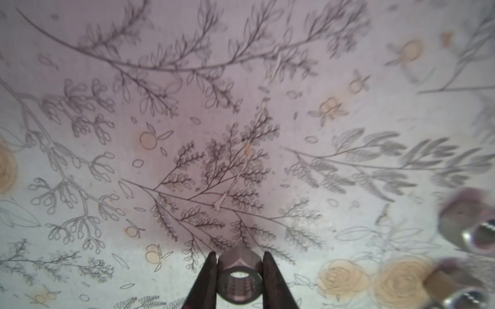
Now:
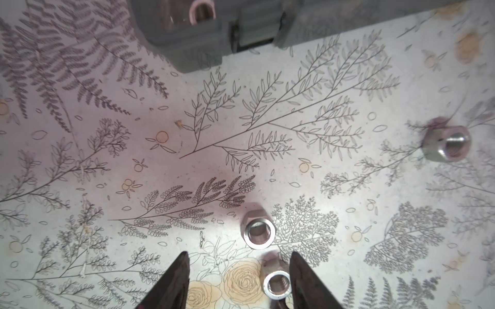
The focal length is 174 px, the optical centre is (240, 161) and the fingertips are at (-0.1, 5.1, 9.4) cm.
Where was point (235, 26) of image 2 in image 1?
out of view
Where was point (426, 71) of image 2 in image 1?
out of view
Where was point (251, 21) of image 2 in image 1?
out of view
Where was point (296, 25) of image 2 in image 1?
out of view
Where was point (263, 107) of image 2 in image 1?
out of view
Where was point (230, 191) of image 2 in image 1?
[455, 164]
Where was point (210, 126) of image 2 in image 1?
[485, 59]
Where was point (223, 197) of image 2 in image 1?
[441, 169]
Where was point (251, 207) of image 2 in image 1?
[467, 194]
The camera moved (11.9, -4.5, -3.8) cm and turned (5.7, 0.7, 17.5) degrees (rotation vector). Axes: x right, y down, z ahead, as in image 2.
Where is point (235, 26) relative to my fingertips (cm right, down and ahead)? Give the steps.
In image 1: out of view, so can't triangulate
Depth ≈ 7.7 cm
Right of the camera ≈ -0.2 cm
Down from the camera ≈ -5.6 cm
Offset = (right, down, depth) - fingertips = (-0.2, -5.6, 7.7) - (-0.1, 5.1, 9.4) = (-0.1, -10.7, -1.7) cm
Between the fingers? no
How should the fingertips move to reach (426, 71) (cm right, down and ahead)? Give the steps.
In image 1: out of view, so can't triangulate
Depth ≈ 12.9 cm
Right of the camera ≈ 13.8 cm
Down from the camera ≈ -6.3 cm
Offset = (right, down, depth) - fingertips = (13.8, -6.3, 12.9) - (-0.1, 5.1, 9.4) = (13.9, -11.4, 3.5) cm
Between the fingers? no
